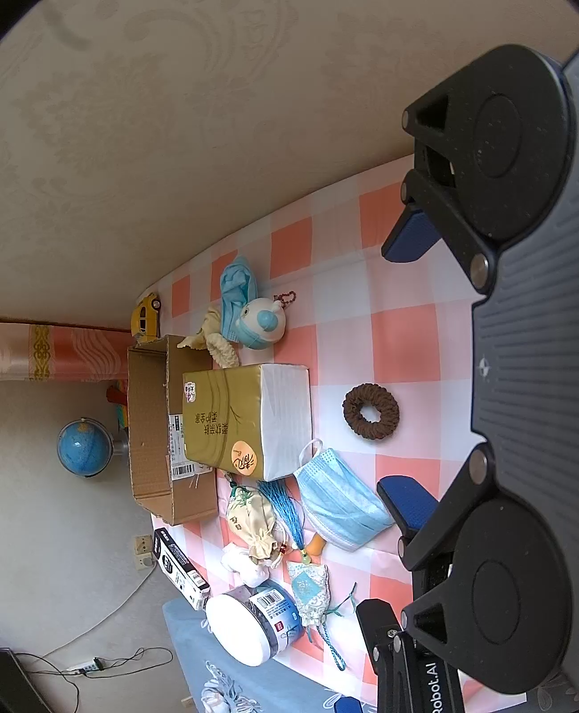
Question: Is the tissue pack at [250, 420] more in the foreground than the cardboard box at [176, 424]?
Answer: yes

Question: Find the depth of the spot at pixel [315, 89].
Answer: 6.9 inches or so.

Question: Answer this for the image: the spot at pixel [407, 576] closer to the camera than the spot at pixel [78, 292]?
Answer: yes

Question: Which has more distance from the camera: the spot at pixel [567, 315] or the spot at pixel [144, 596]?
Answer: The spot at pixel [144, 596] is deeper.

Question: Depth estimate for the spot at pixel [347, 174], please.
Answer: Roughly 11.0 inches from the viewpoint.

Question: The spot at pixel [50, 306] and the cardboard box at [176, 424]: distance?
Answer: Just about 21.9 inches.

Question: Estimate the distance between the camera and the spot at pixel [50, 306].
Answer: The camera is 23.8 inches from the spot at pixel [50, 306].

